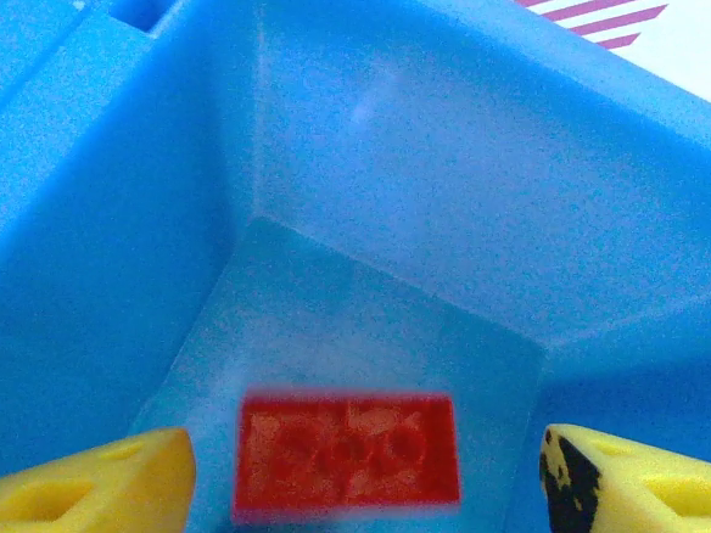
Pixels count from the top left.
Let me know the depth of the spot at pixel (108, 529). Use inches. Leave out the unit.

2.5

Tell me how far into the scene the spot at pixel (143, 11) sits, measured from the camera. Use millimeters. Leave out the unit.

81

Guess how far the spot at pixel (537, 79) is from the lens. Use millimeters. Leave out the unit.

86

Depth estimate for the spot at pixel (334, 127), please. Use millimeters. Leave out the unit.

117

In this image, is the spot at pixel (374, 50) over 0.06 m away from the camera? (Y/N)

Y.

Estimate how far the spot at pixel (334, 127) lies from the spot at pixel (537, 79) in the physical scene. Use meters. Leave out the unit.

0.049

